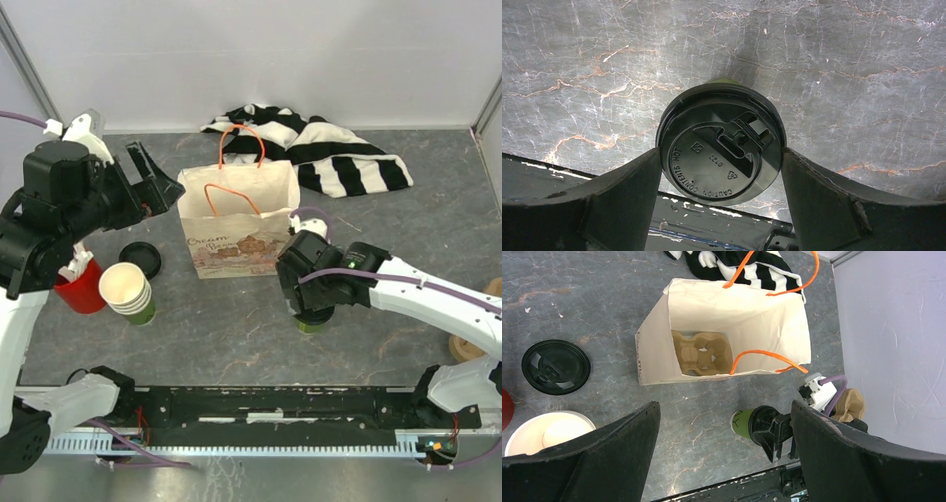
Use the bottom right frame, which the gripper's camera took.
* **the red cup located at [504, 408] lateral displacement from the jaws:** Left 337mm
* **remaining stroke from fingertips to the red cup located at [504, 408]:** 103mm
